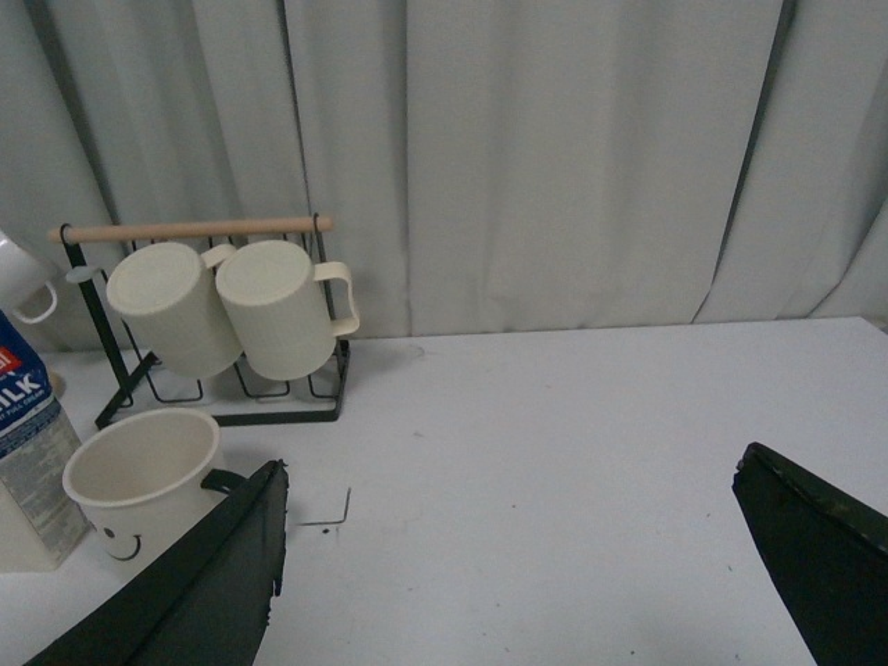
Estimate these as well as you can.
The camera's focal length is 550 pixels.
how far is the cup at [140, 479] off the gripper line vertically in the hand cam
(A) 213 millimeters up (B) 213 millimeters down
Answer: (B)
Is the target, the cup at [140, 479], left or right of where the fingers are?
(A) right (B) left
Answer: (B)
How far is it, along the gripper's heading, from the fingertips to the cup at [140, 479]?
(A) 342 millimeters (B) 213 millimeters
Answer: (B)
